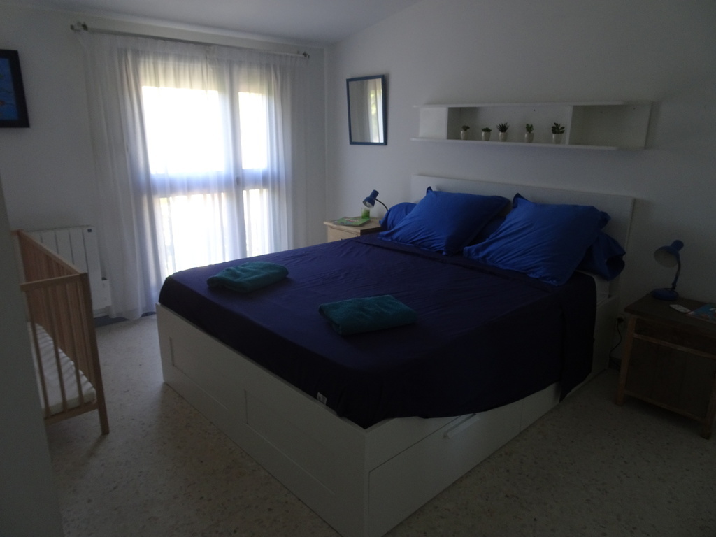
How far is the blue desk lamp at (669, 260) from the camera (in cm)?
261.1
